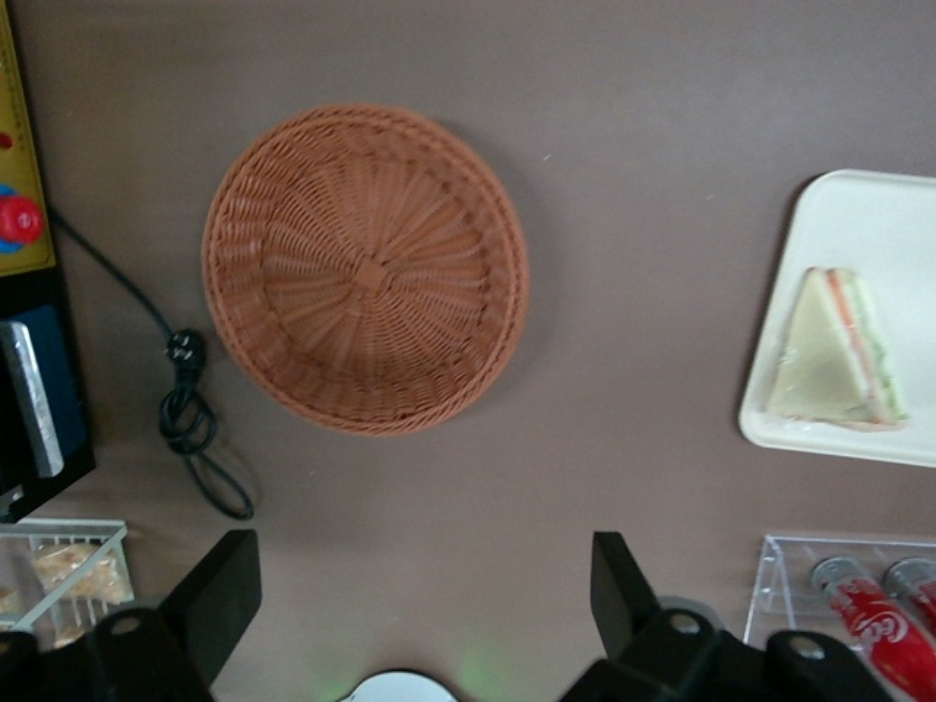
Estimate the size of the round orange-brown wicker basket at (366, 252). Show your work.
Actual size ≈ 28.9 cm
Opposite edges: (247, 149), (486, 388)
Size in the image = √((486 − 247)² + (388 − 149)²) = 338 px
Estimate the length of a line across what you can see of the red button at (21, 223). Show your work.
Actual size ≈ 4.0 cm
Opposite edges: (21, 196), (21, 243)
Size in the image = 243 − 196 = 47 px
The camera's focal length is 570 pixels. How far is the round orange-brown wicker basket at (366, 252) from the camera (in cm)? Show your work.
Depth = focal length × actual size / size in the image = 570 × 28.9 / 338 = 48.7 cm
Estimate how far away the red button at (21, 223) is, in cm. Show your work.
Depth = focal length × actual size / size in the image = 570 × 4.0 / 47 = 48.5 cm
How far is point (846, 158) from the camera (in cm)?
48.8
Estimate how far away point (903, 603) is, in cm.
59.1
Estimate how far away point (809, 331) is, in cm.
52.7
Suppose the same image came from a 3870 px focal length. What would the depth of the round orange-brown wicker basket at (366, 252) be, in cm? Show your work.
Depth = focal length × actual size / size in the image = 3870 × 28.9 / 338 = 330.9 cm
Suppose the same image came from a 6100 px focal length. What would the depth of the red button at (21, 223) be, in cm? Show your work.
Depth = focal length × actual size / size in the image = 6100 × 4.0 / 47 = 519.1 cm
